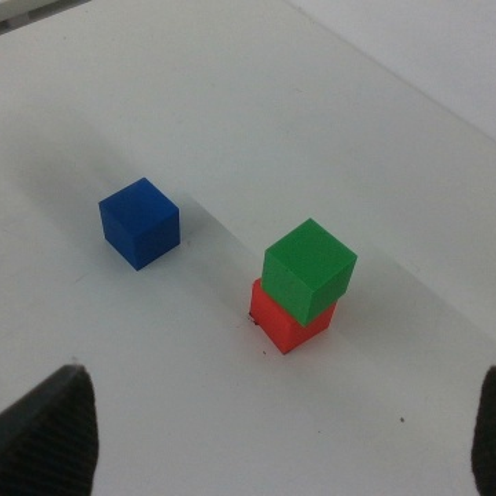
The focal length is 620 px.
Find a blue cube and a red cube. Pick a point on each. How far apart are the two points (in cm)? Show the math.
Blue cube: at (139, 214), depth ≈ 53.7 cm
Red cube: at (287, 332), depth ≈ 50.3 cm
Difference in the image plane ≈ 15.9 cm
Depth difference = 53.7 - 50.3 = 3.4 cm
Distance = √(difference in the image plane² + depth difference²) = √(15.9² + 3.4²) = 16.3 cm
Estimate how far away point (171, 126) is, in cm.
68.6
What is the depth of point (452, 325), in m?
0.564
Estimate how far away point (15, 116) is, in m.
0.668
